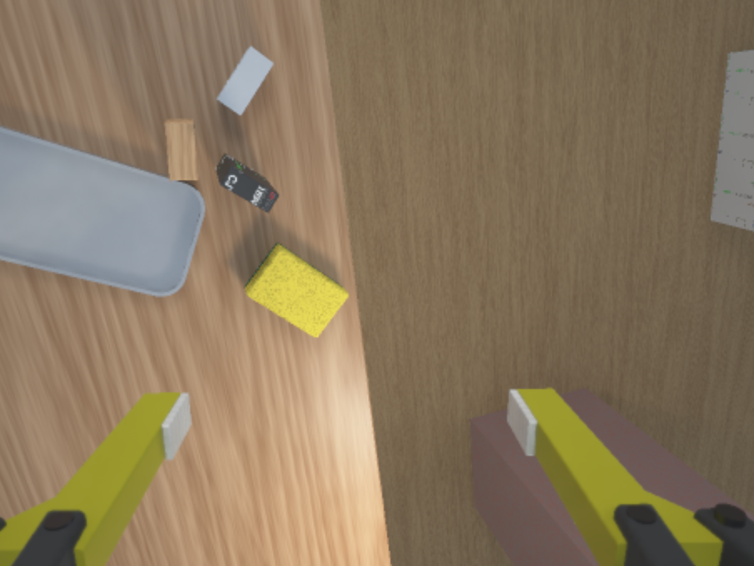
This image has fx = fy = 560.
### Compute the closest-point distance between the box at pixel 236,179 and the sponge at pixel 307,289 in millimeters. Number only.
57

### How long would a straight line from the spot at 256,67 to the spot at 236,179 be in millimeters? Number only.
119

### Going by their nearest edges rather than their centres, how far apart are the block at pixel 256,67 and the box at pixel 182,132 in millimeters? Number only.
29

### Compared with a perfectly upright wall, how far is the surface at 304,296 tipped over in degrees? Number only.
90

